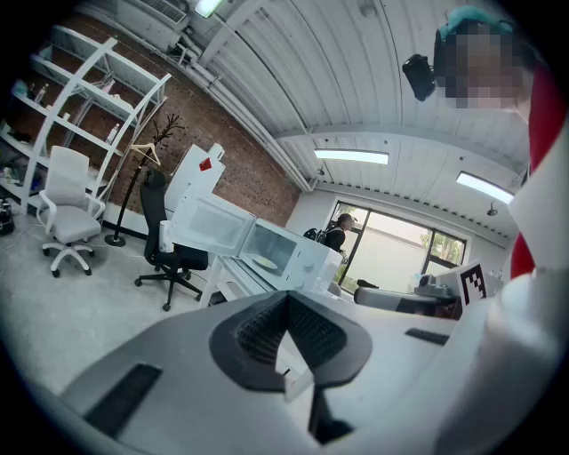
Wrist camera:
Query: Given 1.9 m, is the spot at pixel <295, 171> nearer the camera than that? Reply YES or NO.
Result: NO.
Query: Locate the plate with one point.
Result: <265, 261>
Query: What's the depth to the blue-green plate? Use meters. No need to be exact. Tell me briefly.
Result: This photo doesn't show any blue-green plate.
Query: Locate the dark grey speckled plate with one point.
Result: There isn't a dark grey speckled plate in this view.
